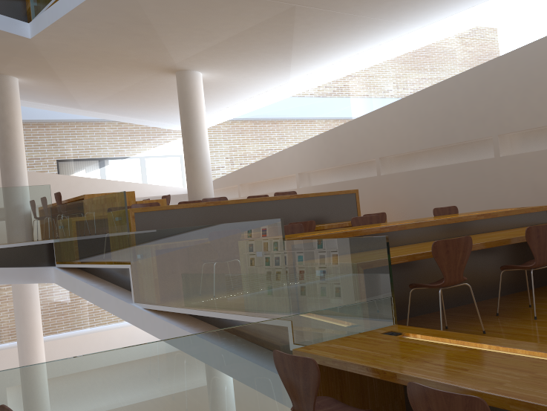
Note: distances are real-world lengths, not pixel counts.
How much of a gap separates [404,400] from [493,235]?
221cm

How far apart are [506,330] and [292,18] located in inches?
198

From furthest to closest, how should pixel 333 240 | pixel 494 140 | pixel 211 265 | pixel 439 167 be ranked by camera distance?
pixel 439 167
pixel 494 140
pixel 211 265
pixel 333 240

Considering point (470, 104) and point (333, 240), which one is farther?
point (470, 104)

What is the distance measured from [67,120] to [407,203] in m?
8.22

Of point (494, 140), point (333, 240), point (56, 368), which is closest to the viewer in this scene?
point (56, 368)

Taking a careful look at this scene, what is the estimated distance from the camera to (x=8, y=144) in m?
11.6

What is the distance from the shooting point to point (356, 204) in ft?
29.1

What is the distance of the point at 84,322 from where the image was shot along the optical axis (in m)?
14.1

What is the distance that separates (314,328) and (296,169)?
7.88 metres

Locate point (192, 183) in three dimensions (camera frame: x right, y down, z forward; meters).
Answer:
(-1.31, -0.36, 10.80)

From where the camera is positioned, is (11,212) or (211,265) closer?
(211,265)

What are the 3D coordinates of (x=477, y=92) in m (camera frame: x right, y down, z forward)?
(2.49, -1.38, 7.93)

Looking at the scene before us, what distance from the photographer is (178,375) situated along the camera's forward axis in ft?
11.2

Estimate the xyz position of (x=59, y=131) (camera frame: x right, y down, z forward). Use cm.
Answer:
(-450, -155, 1409)

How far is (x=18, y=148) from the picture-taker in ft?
38.3

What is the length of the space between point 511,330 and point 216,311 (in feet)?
8.22

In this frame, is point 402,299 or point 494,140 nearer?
point 402,299

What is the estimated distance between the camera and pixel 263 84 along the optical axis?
1166 centimetres

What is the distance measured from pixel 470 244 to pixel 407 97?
4.84m

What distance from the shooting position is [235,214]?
7.93 m

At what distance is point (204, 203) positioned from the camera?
25.3 feet

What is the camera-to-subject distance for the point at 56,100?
44.2ft
